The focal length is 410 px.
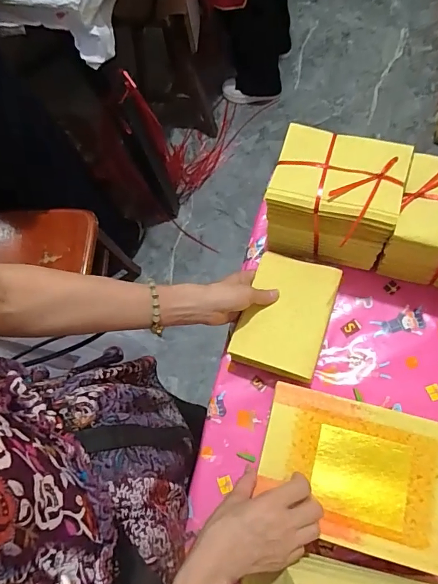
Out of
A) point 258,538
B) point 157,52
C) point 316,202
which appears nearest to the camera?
point 258,538

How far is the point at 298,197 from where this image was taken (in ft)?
1.685

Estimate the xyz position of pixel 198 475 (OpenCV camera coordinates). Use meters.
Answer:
(-0.027, 0.254, 0.568)

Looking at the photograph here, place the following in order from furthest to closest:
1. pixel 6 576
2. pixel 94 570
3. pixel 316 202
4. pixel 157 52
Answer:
pixel 157 52
pixel 316 202
pixel 94 570
pixel 6 576

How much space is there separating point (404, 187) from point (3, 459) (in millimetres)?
493

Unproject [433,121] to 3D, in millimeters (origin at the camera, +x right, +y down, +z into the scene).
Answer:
(778, -612, 1477)

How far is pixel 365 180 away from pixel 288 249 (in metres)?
0.159

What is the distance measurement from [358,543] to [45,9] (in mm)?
1006

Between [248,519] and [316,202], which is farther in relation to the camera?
[316,202]

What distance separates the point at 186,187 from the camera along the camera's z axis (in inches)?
61.50

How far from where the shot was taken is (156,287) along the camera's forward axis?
482mm

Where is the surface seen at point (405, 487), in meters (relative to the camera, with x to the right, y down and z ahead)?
(0.214, 0.224, 0.460)

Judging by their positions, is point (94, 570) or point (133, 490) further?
point (133, 490)

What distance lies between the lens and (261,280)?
0.582 m

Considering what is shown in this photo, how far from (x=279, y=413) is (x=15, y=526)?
334mm

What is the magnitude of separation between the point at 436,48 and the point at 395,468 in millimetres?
1703

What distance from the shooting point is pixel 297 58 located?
1640 mm

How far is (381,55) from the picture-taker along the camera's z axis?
1.589m

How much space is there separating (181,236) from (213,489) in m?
1.079

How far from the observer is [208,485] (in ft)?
1.849

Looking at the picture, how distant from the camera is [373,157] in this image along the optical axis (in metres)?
0.510

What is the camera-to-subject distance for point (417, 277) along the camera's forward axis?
22.97 inches
